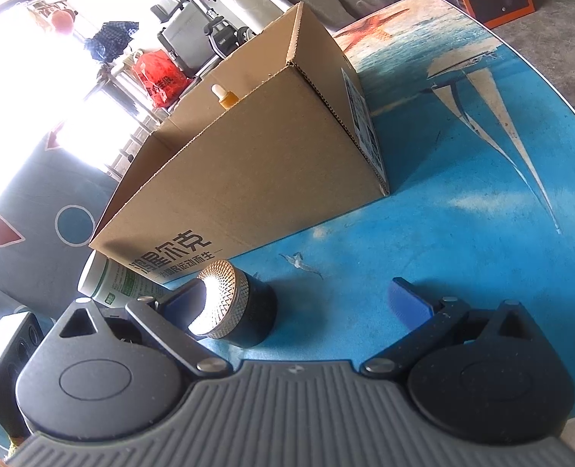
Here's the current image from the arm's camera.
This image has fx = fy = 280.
<question>Give me the depth of the blue printed mat at (464, 195).</question>
<answer>15.2 centimeters</answer>
<question>Could you work out the distance between pixel (521, 271) and the blue printed mat at (464, 195)?</question>
<answer>6.3 centimeters</answer>
<question>If you stretched a string from pixel (132, 152) straight to the jar at (237, 306), how long would it be?</question>
<answer>182.0 centimeters</answer>
<question>I'd like the distance from the camera to the jar at (237, 306).</question>
<answer>18.2 centimeters</answer>
<question>How much distance separates the camera from pixel (499, 100)?</question>
<answer>15.8 centimeters</answer>
